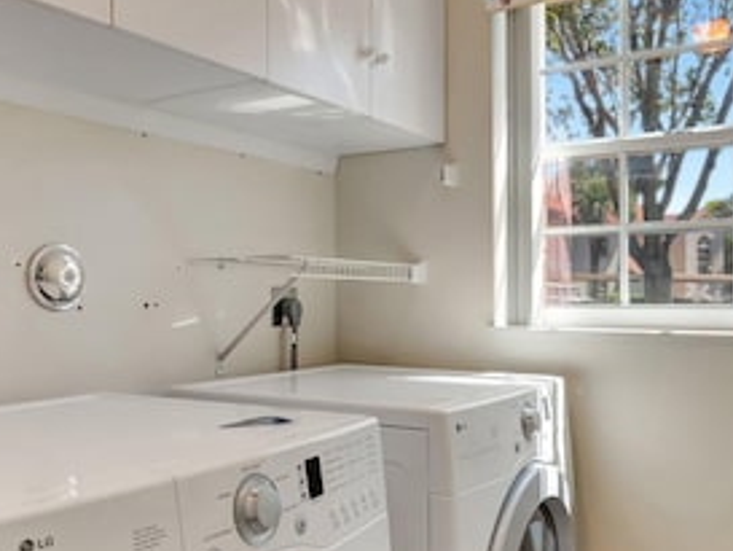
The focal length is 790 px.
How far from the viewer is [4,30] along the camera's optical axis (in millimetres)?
1417

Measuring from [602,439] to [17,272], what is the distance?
4.92 ft

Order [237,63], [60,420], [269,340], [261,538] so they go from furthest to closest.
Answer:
[269,340] → [237,63] → [60,420] → [261,538]

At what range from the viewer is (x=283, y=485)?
1.05 meters

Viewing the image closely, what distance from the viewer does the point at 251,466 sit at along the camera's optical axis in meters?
1.00

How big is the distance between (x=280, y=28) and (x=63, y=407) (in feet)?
2.99

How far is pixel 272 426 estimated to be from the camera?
1.23 m

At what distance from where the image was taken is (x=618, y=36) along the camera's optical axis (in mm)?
2250

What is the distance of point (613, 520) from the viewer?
6.80ft

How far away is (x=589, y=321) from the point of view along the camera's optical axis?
2.25 meters

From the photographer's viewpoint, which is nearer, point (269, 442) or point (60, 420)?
point (269, 442)

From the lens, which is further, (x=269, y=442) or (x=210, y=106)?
(x=210, y=106)

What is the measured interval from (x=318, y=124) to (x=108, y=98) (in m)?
0.56

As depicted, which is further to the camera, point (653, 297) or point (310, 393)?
point (653, 297)

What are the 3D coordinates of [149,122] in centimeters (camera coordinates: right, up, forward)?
(-53, 37, 195)

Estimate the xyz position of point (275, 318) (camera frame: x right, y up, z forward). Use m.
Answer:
(-0.26, -0.13, 2.31)

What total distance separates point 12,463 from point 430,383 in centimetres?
114

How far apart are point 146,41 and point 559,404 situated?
130 centimetres

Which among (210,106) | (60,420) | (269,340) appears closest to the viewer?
(60,420)

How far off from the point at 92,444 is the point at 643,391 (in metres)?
1.44

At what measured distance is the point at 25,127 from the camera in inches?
66.4

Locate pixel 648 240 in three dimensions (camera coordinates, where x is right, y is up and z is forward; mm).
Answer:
(791, 95, 2181)

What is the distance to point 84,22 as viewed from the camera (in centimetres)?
137
